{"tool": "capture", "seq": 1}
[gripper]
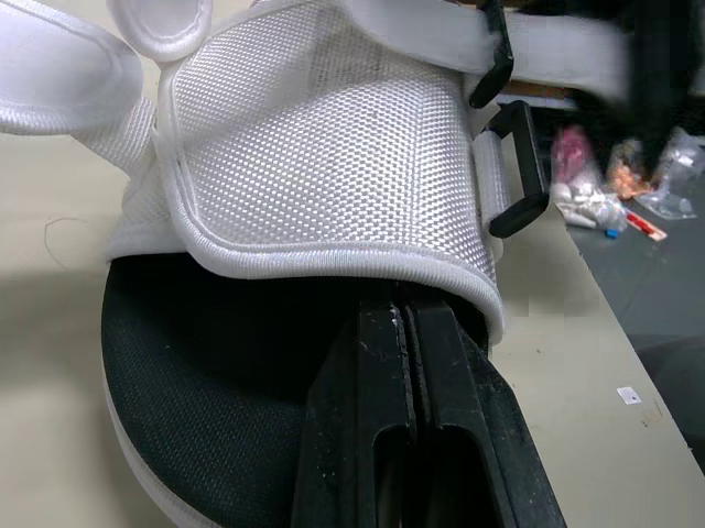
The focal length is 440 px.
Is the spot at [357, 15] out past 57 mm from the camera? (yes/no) yes
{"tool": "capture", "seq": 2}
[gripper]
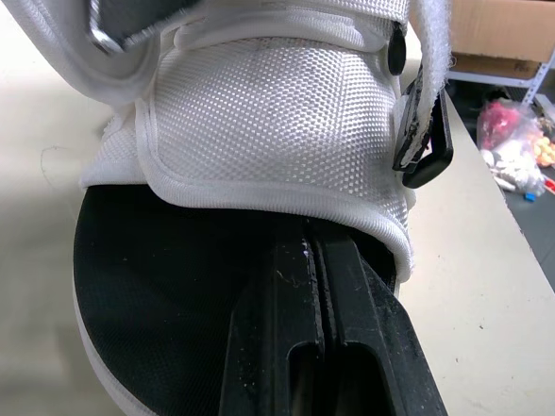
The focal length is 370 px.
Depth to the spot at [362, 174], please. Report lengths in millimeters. roughly 85 mm
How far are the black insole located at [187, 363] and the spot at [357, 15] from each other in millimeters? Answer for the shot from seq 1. roughly 90 mm
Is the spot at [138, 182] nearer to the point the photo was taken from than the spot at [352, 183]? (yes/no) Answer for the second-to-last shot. no
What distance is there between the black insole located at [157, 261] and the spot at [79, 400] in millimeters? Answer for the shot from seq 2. roughly 42 mm
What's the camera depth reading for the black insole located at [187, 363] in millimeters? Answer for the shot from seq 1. roughly 96 mm
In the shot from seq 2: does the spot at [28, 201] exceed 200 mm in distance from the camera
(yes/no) no
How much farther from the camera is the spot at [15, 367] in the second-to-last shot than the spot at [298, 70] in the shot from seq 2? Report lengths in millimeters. 24 mm
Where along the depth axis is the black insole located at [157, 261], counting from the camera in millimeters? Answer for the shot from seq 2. roughly 99 mm
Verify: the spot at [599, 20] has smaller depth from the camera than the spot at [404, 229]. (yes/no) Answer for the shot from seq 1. no
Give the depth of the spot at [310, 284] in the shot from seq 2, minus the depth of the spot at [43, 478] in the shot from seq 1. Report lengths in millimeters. -33 mm
